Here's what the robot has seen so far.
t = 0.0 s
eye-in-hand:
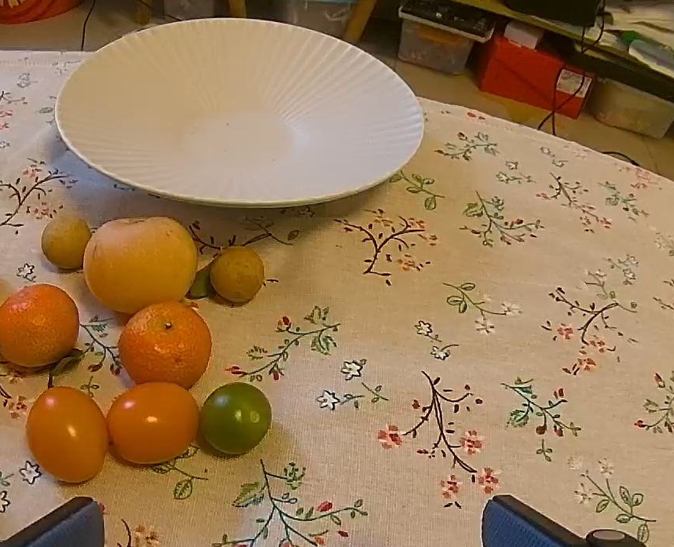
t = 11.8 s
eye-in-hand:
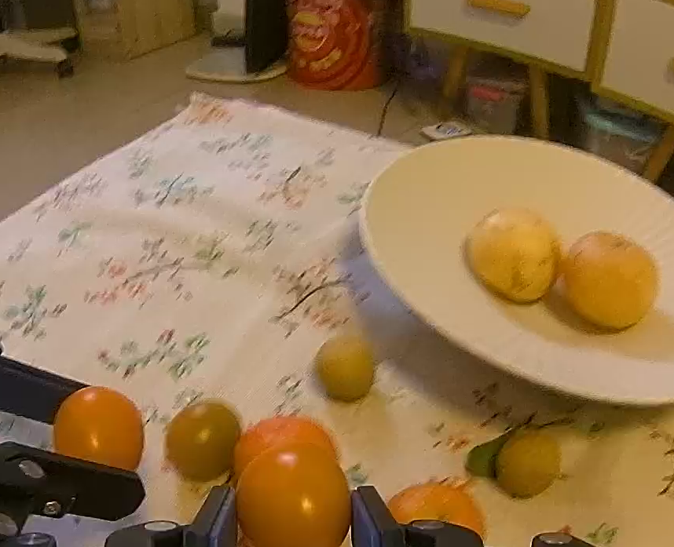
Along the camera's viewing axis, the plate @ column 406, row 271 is 0.264 m out.
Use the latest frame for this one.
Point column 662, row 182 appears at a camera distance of 1.079 m.
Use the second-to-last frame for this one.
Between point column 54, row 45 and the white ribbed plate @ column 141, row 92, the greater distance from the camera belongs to point column 54, row 45.
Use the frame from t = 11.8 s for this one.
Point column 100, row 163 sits 0.411 m from the camera.
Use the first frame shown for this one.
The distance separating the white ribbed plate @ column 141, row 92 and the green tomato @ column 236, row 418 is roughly 0.235 m.
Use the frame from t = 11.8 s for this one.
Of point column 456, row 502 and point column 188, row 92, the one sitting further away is point column 188, row 92.
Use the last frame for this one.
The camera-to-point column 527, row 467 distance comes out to 0.209 m.
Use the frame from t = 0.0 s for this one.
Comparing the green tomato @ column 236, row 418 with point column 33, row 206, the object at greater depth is point column 33, row 206.
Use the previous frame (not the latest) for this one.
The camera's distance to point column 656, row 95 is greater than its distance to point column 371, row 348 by 0.822 m.
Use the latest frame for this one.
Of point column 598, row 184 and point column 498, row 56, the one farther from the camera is point column 498, row 56.
